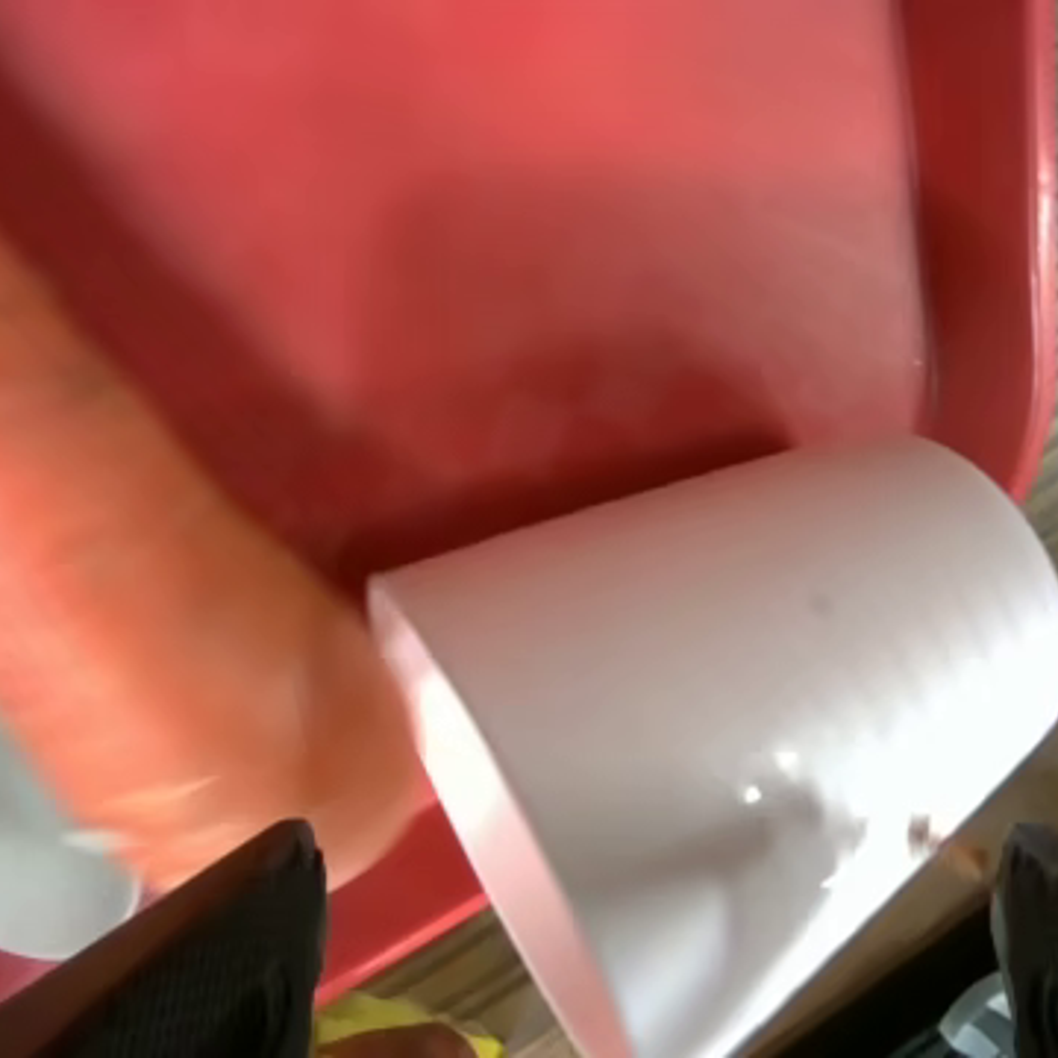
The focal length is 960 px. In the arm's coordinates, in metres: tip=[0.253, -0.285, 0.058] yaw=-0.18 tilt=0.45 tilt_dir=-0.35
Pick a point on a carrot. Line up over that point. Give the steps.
Carrot: at (168, 656)
Spot straight below the gripper: (660, 868)
Offset right in the picture ≈ -0.041 m
Offset up in the picture ≈ 0.014 m
Picture right, in the arm's axes = (cos(yaw), sin(yaw)) = (cos(-0.18), sin(-0.18)) = (0.984, -0.179)
Picture up, in the arm's axes = (-sin(yaw), cos(yaw)) = (0.179, 0.984)
Move = offset right × picture right + offset up × picture up = -0.041 × (0.984, -0.179) + 0.014 × (0.179, 0.984) = (-0.038, 0.021) m
Goal = tip + move = (0.253, -0.285) + (-0.038, 0.021) = (0.215, -0.264) m
Length of the move = √((-0.038)² + 0.021²) = 0.043 m
Lined up to begin with (within 0.02 m)? 0.043 ≥ 0.02, so no
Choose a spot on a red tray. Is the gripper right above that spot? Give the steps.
Red tray: at (501, 254)
Spot straight below the gripper: (660, 868)
Offset right in the picture ≈ 0.007 m, ignoring height (the point only appears left of the landing spot because of the viewpoint)
Offset up in the picture ≈ 0.044 m
Picture right, in the arm's axes = (cos(yaw), sin(yaw)) = (cos(-0.18), sin(-0.18)) = (0.984, -0.179)
Picture up, in the arm's axes = (-sin(yaw), cos(yaw)) = (0.179, 0.984)
Move = offset right × picture right + offset up × picture up = 0.007 × (0.984, -0.179) + 0.044 × (0.179, 0.984) = (0.015, 0.042) m
Goal = tip + move = (0.253, -0.285) + (0.015, 0.042) = (0.268, -0.243) m
Length of the move = √(0.015² + 0.042²) = 0.045 m
Lined up (within 0.02 m)? 0.045 ≥ 0.02, so no
